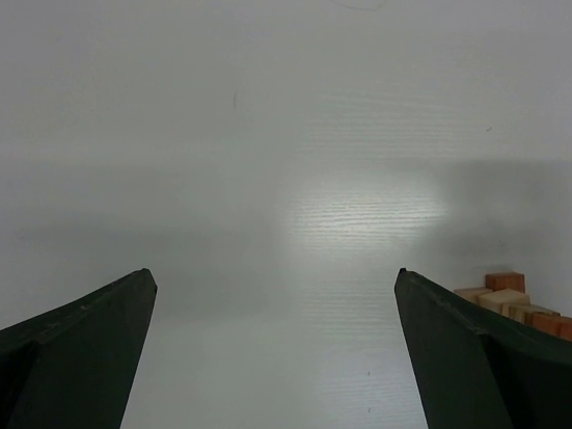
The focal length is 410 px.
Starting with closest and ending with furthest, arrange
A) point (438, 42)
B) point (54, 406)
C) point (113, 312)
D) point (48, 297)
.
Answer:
1. point (54, 406)
2. point (113, 312)
3. point (48, 297)
4. point (438, 42)

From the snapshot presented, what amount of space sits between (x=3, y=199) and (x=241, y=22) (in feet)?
0.823

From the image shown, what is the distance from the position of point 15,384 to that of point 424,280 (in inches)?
4.19

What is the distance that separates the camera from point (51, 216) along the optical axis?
0.344 meters

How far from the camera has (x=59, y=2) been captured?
344 millimetres

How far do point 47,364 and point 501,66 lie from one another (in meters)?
0.416

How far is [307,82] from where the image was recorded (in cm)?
36.0

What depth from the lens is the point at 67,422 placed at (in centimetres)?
9.1

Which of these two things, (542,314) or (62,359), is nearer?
(62,359)

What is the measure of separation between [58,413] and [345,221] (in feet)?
0.973

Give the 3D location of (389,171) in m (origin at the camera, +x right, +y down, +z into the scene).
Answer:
(0.094, -0.038, 0.366)

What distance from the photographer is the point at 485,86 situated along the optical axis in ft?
1.219

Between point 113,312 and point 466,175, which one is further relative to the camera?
point 466,175

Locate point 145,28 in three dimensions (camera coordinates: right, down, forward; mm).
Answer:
(-118, -157, 349)

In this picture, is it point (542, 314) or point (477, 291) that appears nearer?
point (542, 314)

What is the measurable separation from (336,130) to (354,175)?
4.2cm

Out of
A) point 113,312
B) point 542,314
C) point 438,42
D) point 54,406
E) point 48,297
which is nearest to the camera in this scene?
point 54,406

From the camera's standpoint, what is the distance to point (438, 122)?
36.9 centimetres

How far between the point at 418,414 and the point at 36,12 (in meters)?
0.485

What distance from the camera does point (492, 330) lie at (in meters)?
0.084

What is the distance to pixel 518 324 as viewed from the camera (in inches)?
3.44

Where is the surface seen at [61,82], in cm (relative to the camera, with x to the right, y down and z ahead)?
(-18.8, -11.0, 34.4)

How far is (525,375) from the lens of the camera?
0.213 ft
